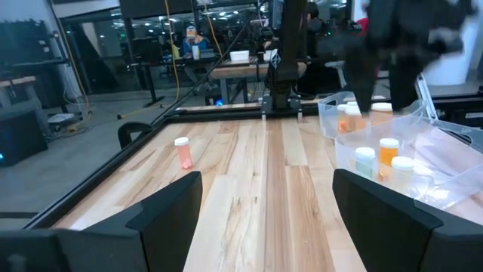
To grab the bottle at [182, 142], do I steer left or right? left
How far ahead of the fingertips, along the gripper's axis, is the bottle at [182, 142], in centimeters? 35.1
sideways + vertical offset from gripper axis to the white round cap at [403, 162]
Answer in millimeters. right: 201 and down: 85
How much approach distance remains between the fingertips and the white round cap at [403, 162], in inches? 7.7
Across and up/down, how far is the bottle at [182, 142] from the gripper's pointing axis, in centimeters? left: 13.2 and down: 11.6
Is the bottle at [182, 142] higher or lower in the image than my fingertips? higher
